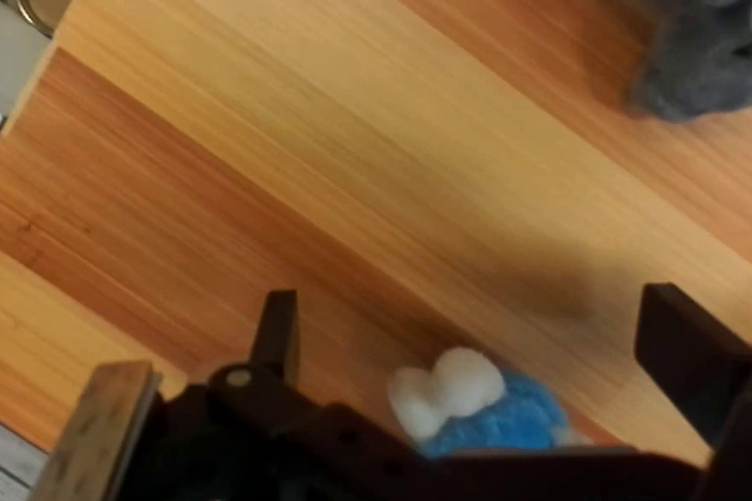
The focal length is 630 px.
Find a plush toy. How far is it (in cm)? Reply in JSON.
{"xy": [468, 408], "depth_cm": 16.5}
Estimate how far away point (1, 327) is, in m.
0.190
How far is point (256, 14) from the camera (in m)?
0.164
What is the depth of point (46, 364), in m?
0.192
